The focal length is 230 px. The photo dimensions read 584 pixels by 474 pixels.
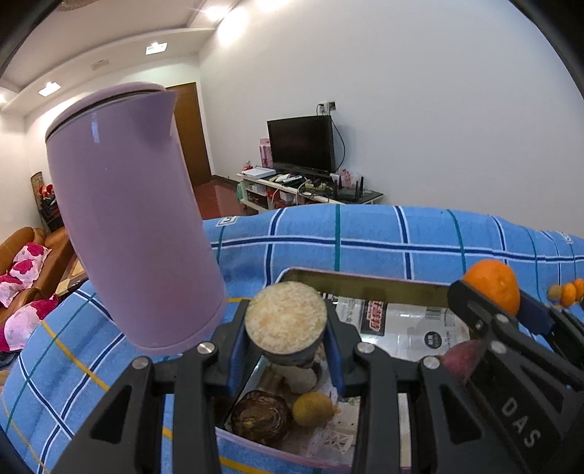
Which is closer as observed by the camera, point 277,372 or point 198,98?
point 277,372

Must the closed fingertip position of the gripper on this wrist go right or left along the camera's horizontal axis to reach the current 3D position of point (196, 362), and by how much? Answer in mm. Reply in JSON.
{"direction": "left", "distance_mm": 32}

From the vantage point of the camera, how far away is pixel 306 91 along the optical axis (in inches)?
60.88

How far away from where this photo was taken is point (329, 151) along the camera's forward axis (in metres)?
1.500

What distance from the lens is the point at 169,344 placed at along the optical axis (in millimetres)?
174

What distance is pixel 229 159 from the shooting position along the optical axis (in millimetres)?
3262

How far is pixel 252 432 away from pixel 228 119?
349.0 cm

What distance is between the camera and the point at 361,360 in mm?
72

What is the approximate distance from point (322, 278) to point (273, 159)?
208.9 cm

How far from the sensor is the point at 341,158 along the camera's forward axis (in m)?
1.598

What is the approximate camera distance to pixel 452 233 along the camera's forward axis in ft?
0.712

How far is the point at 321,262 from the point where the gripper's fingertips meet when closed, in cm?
11.6

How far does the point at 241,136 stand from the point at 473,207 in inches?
109.53

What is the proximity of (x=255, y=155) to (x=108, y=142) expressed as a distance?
108.70 inches

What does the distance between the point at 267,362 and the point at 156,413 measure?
0.126m

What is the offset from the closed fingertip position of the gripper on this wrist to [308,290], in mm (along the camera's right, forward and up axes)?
(11, -27, 16)

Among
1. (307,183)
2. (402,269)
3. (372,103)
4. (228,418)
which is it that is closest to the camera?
(228,418)

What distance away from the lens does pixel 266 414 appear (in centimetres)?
11.1

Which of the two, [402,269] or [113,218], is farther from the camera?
[402,269]

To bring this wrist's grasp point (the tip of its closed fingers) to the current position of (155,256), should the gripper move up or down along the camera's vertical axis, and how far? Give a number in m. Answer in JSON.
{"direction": "up", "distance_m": 0.030}

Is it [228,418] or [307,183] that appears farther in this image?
[307,183]

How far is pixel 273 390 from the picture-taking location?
146 mm

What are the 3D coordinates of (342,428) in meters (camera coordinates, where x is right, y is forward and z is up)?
(0.040, 0.114, -0.124)

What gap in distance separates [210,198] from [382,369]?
344.9 centimetres

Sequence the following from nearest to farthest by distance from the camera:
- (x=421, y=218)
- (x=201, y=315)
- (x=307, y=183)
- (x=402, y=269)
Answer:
(x=201, y=315), (x=402, y=269), (x=421, y=218), (x=307, y=183)

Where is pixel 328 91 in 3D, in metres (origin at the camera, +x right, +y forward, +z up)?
(0.329, 1.387, 1.218)

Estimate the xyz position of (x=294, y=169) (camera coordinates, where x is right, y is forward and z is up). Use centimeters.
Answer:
(7.9, 186.8, 70.2)
